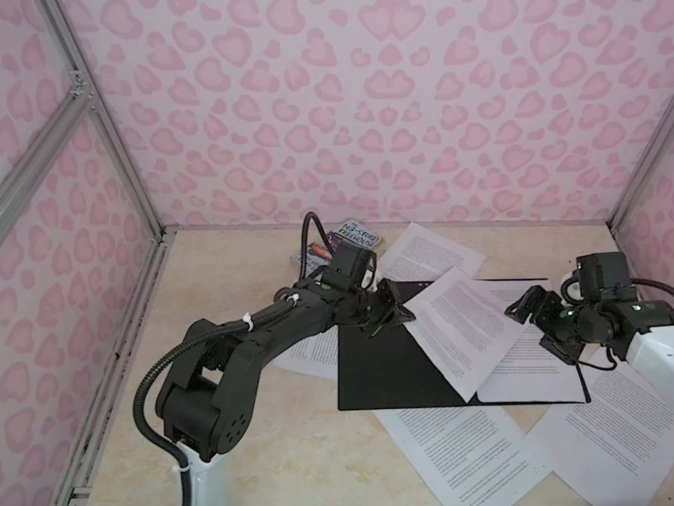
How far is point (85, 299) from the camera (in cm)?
98.5
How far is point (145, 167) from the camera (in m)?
1.127
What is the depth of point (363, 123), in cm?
104.9
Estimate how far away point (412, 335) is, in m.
0.888
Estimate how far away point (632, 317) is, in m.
0.584
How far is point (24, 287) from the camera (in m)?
0.807
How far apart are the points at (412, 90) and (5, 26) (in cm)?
70.9
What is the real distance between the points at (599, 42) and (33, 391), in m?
1.211
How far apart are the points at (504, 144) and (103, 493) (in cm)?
105.6
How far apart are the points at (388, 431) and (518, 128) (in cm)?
70.1
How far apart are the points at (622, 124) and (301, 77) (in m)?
0.702
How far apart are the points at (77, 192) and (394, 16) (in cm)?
70.7
